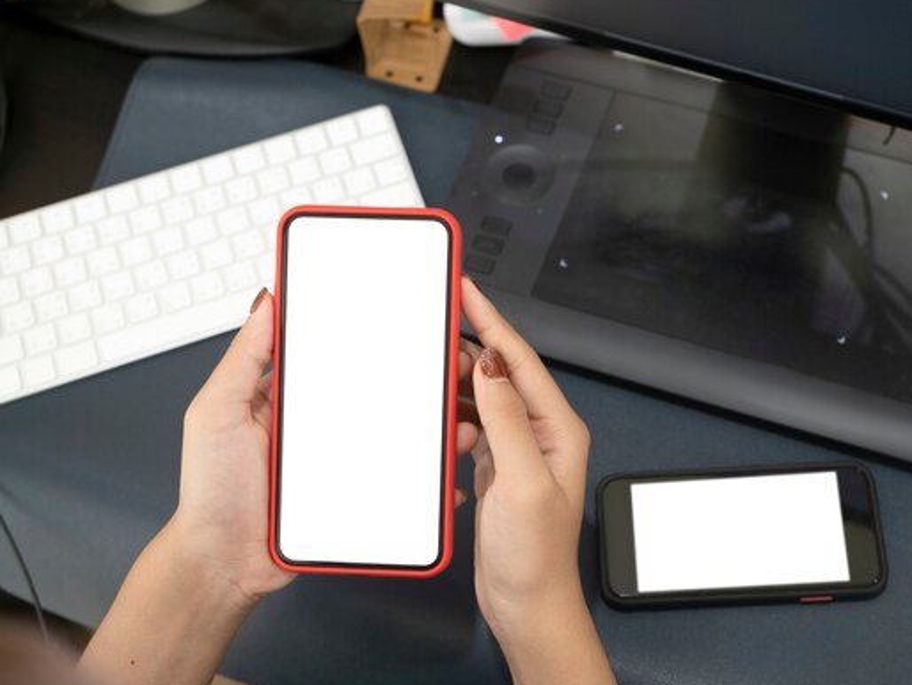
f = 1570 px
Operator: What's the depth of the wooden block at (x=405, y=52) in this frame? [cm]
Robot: around 89.9 centimeters
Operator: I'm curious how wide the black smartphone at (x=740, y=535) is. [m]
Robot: around 0.062 meters
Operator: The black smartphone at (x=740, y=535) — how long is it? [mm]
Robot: around 134 millimeters
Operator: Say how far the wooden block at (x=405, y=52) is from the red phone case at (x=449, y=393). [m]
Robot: around 0.264 meters
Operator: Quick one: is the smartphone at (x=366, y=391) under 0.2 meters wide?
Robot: yes
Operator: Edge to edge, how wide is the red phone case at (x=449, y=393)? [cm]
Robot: around 8.3 centimeters
